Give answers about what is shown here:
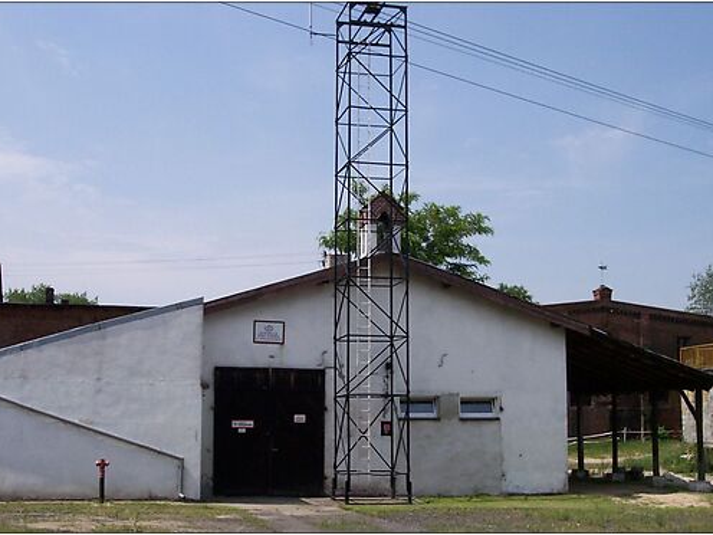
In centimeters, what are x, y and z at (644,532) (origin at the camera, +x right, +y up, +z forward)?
(427, -393, 1542)

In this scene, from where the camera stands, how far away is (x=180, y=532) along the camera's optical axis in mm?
14422

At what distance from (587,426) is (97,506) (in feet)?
131

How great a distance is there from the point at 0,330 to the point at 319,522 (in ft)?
93.9

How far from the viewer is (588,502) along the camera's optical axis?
20.7 m

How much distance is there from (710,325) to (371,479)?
131ft

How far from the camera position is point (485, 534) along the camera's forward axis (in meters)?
14.9

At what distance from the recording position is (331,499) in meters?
21.4

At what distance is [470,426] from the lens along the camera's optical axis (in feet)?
76.2

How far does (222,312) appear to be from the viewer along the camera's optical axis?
864 inches

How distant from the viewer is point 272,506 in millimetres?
19380

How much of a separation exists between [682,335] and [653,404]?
3105cm

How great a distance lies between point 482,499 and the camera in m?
21.7

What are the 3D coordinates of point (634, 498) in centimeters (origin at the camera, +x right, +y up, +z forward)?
(582, -483, 2179)

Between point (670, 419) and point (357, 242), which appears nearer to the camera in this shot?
point (357, 242)

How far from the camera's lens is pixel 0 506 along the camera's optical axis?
17.8m

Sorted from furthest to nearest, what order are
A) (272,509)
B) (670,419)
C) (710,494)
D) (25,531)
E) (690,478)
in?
(670,419)
(690,478)
(710,494)
(272,509)
(25,531)

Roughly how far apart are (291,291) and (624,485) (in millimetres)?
10116

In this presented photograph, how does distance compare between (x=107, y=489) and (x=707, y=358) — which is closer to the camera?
(x=107, y=489)

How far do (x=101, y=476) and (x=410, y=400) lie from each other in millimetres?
7077

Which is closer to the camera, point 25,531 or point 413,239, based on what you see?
point 25,531

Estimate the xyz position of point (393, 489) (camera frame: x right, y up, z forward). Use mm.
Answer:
(755, -4567, 21477)

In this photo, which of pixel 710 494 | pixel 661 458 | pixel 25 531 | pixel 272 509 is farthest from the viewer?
pixel 661 458
